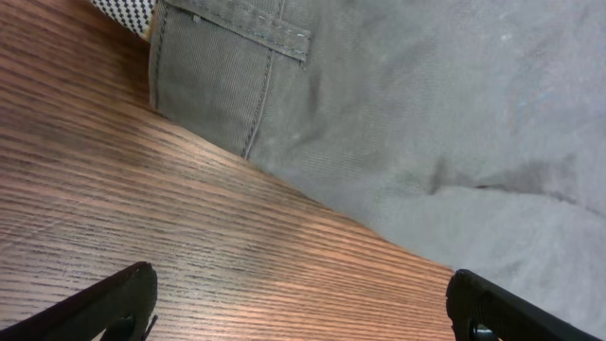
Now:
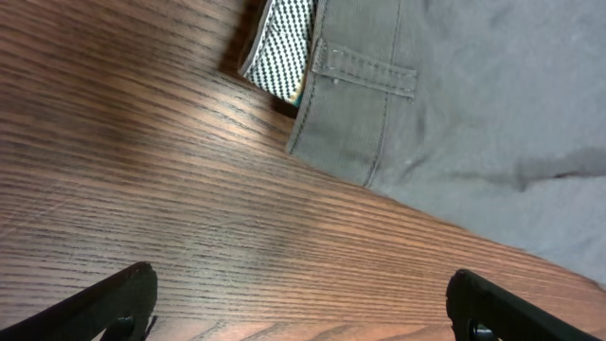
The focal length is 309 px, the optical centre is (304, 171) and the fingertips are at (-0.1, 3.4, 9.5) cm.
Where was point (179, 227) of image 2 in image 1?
[173, 248]
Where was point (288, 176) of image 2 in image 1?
[281, 203]
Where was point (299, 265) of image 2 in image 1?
[287, 289]
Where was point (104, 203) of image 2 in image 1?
[102, 221]
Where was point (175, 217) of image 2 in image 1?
[170, 238]
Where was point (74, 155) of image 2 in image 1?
[77, 175]
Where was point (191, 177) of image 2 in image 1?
[189, 200]
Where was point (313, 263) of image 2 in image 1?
[301, 287]
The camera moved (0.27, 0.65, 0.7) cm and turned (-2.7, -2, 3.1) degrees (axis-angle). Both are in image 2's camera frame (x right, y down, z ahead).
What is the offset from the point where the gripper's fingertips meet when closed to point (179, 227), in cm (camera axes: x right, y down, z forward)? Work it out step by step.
In image 1: (173, 248)
Lens distortion: small
With the camera's turn undone = (173, 248) rotated by (2.7, 2, -3.1) degrees = (191, 238)
Parallax in x = 191 − 179 = 12 px
Pixels from centre = 191 − 304 = -113 px
Depth = (focal length × move right − pixels from centre × move ahead) ÷ parallax = (309 × 0.27 − (-113) × 0.7) ÷ 12 = (83.43 − (-79.1)) ÷ 12 = 162.53 ÷ 12 = 13.5 cm
Right of the camera = (x − centre x) × depth ÷ focal length = (179 − 304) × 13.5 ÷ 309 = -5.5 cm
Down from the camera = (y − centre y) × depth ÷ focal length = (227 − 171) × 13.5 ÷ 309 = 2.4 cm
Offset = (right, down, depth) − fingertips = (-5.5, 2.4, 13.5) − (-0.1, 3.4, 9.5) = (-5.4, -1.0, 4.0) cm
Between the fingers? no
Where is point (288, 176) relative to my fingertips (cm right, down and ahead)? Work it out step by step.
In image 1: (281, 203)
Lens distortion: small
With the camera's turn undone = (281, 203) rotated by (2.7, 2, -3.1) degrees = (293, 189)
Parallax in y = 189 − 176 = 13 px
Pixels from centre = 189 − 171 = 18 px
Depth = (focal length × move down − pixels from centre × move ahead) ÷ parallax = (309 × 0.65 − 18 × 0.7) ÷ 13 = (200.85 − 12.6) ÷ 13 = 188.25 ÷ 13 = 14.5 cm
Right of the camera = (x − centre x) × depth ÷ focal length = (288 − 304) × 14.5 ÷ 309 = -0.8 cm
Down from the camera = (y − centre y) × depth ÷ focal length = (176 − 171) × 14.5 ÷ 309 = 0.2 cm
Offset = (right, down, depth) − fingertips = (-0.8, 0.2, 14.5) − (-0.1, 3.4, 9.5) = (-0.7, -3.2, 5.0) cm
Between the fingers? no
